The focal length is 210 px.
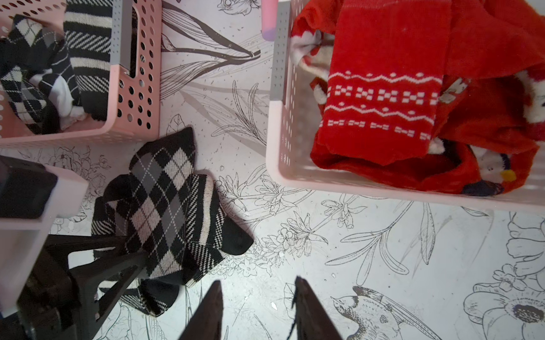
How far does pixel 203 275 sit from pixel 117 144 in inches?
8.32

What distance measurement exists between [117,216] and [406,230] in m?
0.330

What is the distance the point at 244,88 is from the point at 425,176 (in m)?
0.208

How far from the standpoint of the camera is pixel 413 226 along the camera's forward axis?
232 millimetres

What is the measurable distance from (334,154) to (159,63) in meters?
0.259

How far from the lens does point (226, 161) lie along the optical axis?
10.44 inches

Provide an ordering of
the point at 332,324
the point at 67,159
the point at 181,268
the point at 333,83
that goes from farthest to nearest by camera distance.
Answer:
the point at 67,159 > the point at 181,268 > the point at 333,83 > the point at 332,324

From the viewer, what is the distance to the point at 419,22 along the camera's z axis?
0.157m

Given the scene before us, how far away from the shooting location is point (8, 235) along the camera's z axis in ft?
0.405

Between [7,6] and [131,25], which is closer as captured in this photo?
[131,25]

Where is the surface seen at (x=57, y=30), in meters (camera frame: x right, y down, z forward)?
(-0.345, -0.208, 0.316)

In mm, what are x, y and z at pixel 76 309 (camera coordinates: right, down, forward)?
(-150, 100, 150)

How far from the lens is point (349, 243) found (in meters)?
0.239

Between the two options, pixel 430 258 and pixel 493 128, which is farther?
pixel 430 258

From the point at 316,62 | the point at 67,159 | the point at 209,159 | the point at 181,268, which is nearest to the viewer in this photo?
the point at 316,62

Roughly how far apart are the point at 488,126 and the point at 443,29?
0.087m

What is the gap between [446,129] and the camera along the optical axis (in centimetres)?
18.5

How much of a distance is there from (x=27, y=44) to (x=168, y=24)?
229mm

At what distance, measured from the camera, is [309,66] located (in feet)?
0.632

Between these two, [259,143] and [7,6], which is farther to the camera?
[7,6]

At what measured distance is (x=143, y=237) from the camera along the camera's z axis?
0.239 meters

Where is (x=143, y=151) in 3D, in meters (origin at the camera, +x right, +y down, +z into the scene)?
(-0.163, -0.022, 0.255)

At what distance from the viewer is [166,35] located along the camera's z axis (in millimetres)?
290
